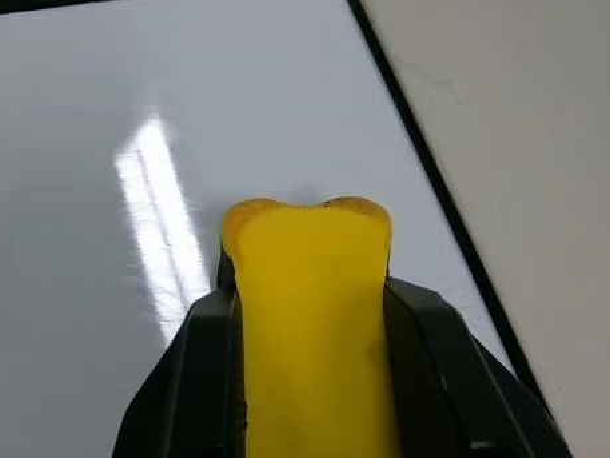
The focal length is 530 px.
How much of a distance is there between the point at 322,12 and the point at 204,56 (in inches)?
1.47

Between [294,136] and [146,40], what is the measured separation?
0.05m

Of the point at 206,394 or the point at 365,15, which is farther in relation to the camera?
the point at 365,15

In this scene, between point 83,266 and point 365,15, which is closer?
point 83,266

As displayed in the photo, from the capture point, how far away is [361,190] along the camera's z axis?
5.32 inches

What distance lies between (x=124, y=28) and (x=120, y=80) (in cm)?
1.5

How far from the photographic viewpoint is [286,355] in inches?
3.40

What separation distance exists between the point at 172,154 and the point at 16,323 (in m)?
0.05

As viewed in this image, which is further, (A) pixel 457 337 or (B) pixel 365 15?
(B) pixel 365 15

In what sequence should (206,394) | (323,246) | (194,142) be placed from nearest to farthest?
(206,394), (323,246), (194,142)

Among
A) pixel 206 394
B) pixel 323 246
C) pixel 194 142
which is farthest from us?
pixel 194 142

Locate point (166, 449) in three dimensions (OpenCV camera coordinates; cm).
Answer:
(-1.6, 2.6, 5.9)

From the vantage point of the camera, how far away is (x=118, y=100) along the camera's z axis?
0.419 ft

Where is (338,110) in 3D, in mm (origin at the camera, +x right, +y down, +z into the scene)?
(9, -31, 142)

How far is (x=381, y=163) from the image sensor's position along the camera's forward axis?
0.457ft

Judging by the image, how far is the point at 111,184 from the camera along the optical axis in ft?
0.39

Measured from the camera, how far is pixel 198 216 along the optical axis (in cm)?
12.3

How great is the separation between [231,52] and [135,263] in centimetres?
6.3

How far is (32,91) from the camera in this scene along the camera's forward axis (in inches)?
4.82

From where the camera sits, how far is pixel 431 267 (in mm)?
130

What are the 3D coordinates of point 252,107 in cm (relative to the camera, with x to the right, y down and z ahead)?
(-1.4, -3.1, 13.7)

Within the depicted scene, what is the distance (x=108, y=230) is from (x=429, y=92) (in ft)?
0.35

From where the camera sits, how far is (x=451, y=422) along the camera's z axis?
0.210ft
